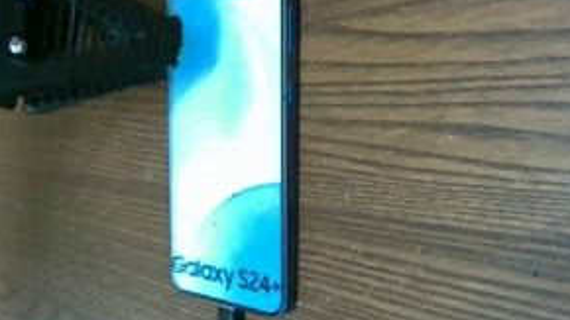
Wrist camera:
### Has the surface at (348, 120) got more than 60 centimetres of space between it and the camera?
No

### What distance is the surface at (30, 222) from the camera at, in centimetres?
43.3 centimetres

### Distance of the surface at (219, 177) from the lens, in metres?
0.287 metres

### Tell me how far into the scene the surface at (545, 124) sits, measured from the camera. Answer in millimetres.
199 millimetres

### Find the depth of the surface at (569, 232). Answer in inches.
7.7 inches

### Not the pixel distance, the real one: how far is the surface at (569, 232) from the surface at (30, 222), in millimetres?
355 millimetres

